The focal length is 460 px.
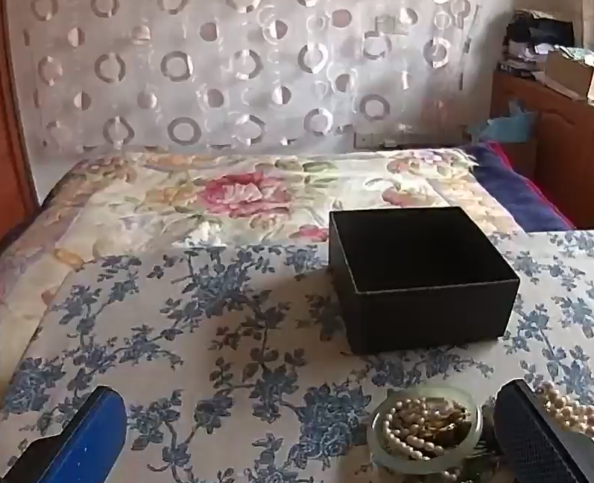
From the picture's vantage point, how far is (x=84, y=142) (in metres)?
2.084

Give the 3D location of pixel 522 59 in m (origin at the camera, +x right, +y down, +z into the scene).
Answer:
(1.118, -0.921, 1.966)

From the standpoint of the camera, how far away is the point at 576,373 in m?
0.295

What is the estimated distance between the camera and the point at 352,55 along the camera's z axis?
206.5 cm

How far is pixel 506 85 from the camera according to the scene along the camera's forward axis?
205.3cm

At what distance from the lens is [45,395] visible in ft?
0.949

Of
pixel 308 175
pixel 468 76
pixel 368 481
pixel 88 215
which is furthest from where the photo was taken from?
pixel 468 76

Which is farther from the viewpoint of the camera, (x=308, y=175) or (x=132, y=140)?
(x=132, y=140)

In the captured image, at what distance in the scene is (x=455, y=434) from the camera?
243 mm

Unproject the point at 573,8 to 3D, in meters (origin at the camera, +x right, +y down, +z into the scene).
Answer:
(1.366, -1.182, 1.773)

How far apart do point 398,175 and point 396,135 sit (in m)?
0.934

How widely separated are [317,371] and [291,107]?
198.0 centimetres

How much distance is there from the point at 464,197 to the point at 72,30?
6.092 feet

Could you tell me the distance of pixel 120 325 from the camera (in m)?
0.362

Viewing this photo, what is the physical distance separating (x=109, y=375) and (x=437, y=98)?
219.8 centimetres

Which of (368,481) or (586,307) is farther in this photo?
(586,307)

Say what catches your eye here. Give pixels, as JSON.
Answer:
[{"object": "black box", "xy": [420, 278]}]

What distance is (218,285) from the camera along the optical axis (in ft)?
1.354
